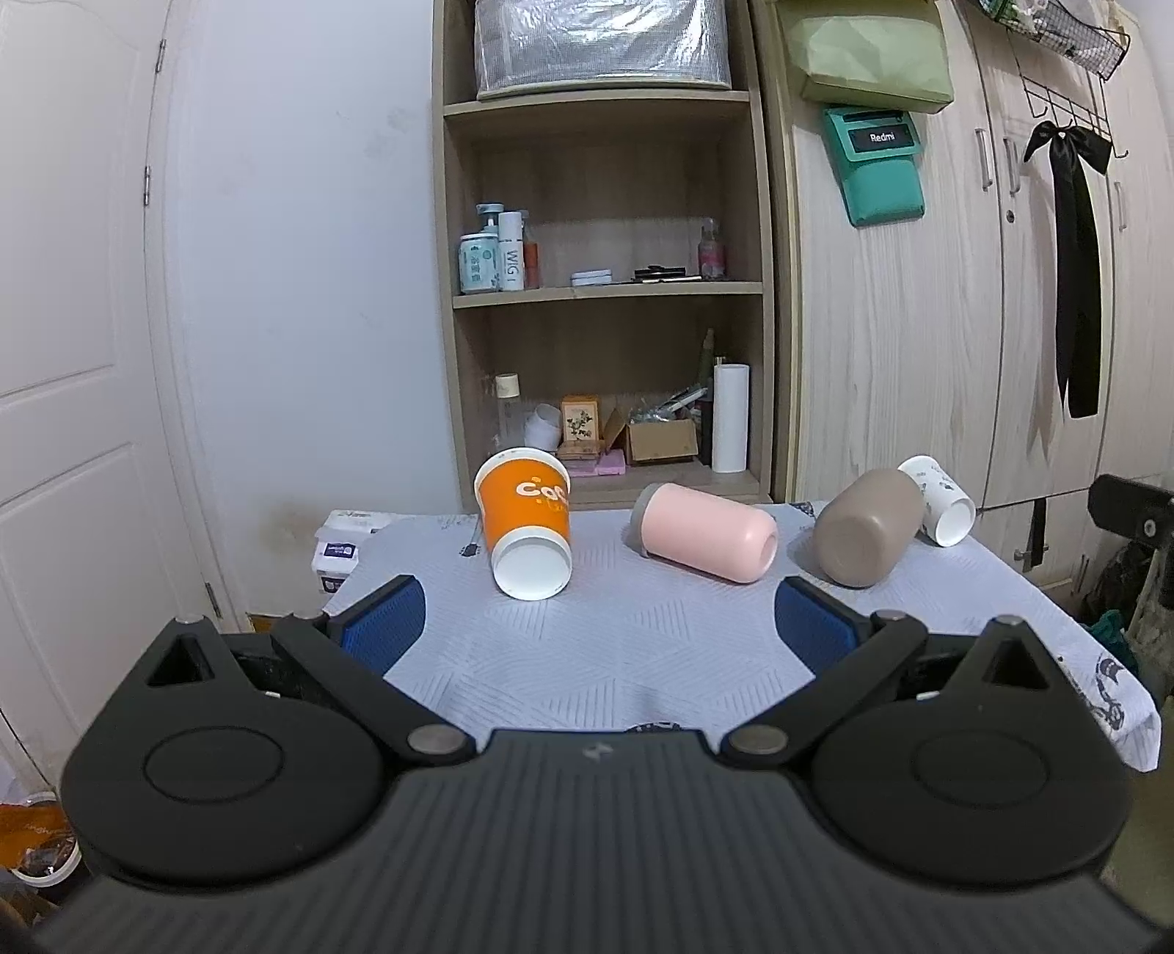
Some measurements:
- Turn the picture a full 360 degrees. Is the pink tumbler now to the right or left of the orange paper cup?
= right
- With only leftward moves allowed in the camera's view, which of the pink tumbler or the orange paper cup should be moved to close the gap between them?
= the pink tumbler
